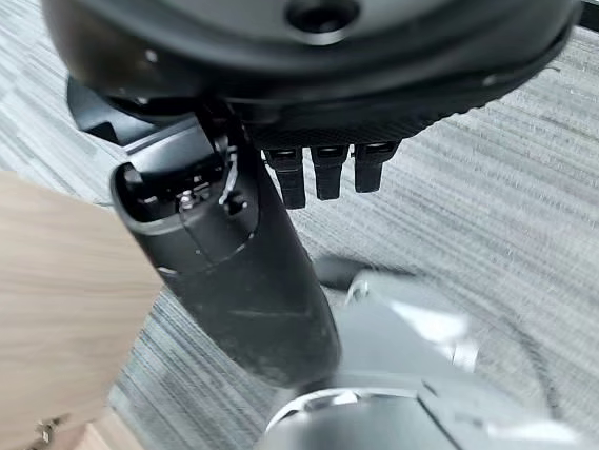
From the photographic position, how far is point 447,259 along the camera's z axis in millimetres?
530

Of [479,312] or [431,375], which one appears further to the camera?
[479,312]

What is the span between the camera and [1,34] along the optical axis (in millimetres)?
987

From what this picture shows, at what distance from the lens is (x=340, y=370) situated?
131 millimetres

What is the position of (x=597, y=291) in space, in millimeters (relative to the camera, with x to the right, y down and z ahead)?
(429, 96, 473)

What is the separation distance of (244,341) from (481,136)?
1.981ft

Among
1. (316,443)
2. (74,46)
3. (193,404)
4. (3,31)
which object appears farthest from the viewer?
(3,31)

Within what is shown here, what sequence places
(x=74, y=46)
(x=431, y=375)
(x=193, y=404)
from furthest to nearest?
1. (x=193, y=404)
2. (x=431, y=375)
3. (x=74, y=46)

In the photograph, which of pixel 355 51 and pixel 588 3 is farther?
pixel 588 3

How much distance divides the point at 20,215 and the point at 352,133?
42.2 cm

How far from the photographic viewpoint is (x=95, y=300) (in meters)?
0.47

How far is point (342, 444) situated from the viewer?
12.1cm

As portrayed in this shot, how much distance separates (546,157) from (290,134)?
614 mm

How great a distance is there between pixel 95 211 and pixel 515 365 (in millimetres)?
635

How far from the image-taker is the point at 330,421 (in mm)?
124

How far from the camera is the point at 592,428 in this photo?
0.44 metres

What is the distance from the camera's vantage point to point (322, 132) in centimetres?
6.6

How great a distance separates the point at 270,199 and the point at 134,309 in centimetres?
58.6

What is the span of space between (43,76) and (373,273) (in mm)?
1047

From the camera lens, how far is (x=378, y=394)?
12.5 centimetres

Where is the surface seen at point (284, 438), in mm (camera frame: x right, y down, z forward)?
(-6, 88, 129)

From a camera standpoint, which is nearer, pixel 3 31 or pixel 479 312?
pixel 479 312

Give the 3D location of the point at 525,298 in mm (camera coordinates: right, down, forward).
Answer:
(340, 111, 492)
